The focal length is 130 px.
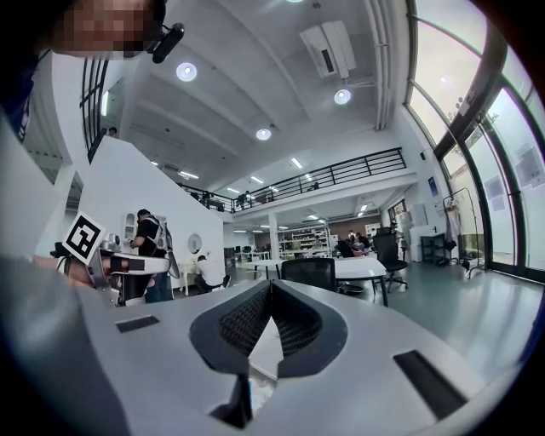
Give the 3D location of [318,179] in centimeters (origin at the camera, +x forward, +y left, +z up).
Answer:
(459.5, -174.7, 144.0)

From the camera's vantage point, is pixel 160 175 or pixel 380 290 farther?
pixel 160 175

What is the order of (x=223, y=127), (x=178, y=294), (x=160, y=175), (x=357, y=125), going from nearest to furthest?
(x=178, y=294) < (x=160, y=175) < (x=357, y=125) < (x=223, y=127)

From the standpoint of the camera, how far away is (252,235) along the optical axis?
25.814ft

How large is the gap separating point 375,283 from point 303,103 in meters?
5.69

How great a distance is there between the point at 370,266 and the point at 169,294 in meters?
3.64

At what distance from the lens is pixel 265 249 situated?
750.3cm

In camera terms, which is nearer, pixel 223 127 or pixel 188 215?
pixel 188 215

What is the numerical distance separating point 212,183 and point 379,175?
821.6 cm

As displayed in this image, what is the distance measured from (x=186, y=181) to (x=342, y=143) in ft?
28.02

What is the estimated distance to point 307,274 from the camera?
1037 mm

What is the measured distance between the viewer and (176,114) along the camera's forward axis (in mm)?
3576

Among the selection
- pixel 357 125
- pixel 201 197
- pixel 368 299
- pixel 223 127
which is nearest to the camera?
pixel 368 299

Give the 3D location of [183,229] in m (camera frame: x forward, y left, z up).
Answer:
(3.044, 2.404, -0.331)

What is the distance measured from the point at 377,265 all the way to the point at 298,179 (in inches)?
177.76

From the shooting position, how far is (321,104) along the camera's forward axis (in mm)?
3636

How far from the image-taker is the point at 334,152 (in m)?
4.35

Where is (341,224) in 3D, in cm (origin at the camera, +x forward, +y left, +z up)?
(603.7, -350.5, -36.4)

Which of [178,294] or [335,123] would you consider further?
[335,123]

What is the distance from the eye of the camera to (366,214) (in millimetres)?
5480

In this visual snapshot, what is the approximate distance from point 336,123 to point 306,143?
1.48 m

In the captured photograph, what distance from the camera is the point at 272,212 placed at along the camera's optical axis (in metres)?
5.21

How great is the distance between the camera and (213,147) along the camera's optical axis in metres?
5.46
